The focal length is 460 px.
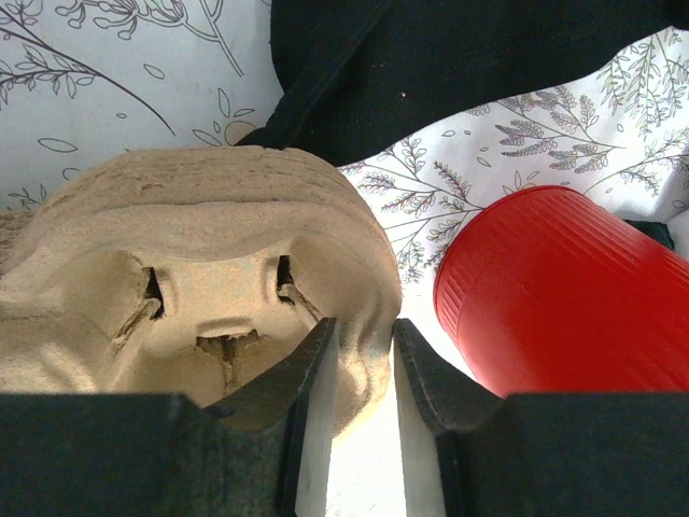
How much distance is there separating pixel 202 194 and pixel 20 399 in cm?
8.3

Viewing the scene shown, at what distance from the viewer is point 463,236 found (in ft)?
0.74

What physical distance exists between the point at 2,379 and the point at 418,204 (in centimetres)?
16.2

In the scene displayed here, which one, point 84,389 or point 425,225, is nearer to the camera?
point 84,389

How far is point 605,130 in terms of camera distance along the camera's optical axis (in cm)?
21.7

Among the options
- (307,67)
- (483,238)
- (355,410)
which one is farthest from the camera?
(483,238)

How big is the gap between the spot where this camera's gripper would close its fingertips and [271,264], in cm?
4.4

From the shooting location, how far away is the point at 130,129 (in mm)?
171

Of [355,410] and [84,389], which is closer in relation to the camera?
[84,389]

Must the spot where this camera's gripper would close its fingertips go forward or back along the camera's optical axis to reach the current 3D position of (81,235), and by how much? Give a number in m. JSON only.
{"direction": "back", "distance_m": 0.040}

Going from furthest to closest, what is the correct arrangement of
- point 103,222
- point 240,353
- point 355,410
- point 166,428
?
point 240,353
point 355,410
point 103,222
point 166,428

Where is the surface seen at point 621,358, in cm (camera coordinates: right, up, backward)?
(8.9, -3.2, -14.2)

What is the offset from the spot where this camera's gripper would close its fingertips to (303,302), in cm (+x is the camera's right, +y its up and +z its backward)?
(-2.3, 0.4, -2.3)

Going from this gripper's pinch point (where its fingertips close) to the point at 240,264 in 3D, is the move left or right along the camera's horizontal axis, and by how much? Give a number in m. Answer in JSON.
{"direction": "left", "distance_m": 0.044}

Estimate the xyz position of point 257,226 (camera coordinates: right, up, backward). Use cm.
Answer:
(-2.1, 0.8, -11.7)

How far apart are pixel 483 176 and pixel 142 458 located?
0.675ft

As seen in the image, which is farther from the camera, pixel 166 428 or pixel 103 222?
pixel 103 222

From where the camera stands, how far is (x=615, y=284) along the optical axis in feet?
0.53

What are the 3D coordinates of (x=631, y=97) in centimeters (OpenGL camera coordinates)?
(13.7, 7.7, -21.1)

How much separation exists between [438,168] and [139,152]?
12.7 cm

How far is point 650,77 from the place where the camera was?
208mm

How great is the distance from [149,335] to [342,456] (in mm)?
177

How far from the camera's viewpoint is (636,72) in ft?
0.67

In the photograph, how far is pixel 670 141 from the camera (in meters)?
0.23

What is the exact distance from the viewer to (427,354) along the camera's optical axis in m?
0.11

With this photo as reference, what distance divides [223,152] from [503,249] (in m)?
0.13

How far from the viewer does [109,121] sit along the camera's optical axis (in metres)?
0.17
